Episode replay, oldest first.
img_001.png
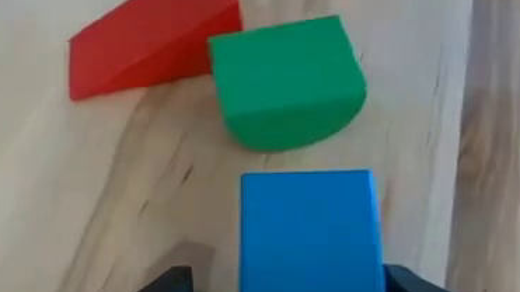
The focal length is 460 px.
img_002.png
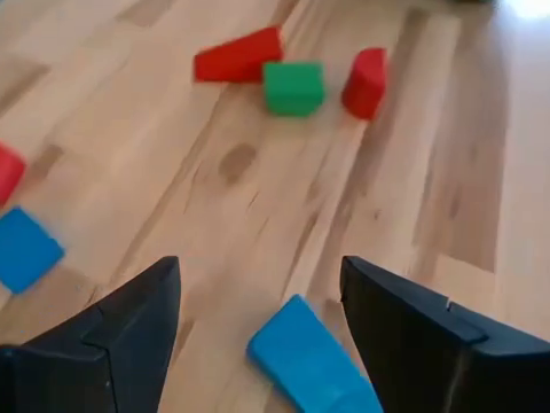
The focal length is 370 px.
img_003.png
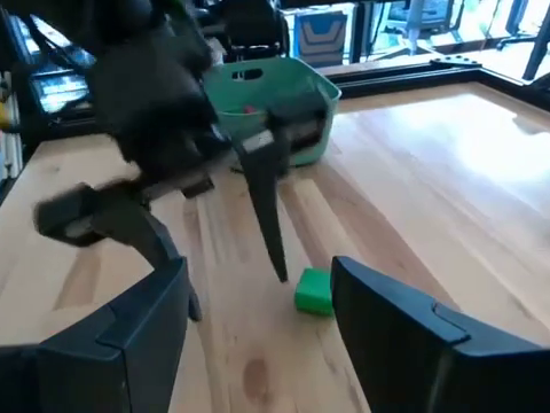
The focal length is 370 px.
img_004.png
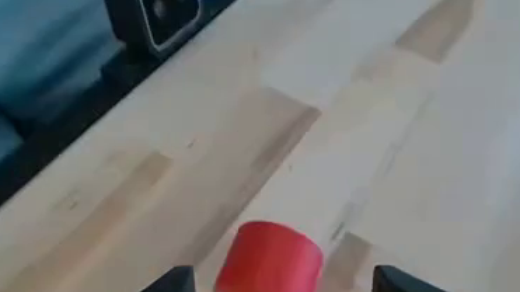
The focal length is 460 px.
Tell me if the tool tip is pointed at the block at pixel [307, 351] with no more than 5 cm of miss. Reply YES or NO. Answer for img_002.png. NO
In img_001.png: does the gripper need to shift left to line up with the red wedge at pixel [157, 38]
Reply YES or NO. YES
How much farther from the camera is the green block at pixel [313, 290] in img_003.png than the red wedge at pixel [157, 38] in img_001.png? 12.8 cm
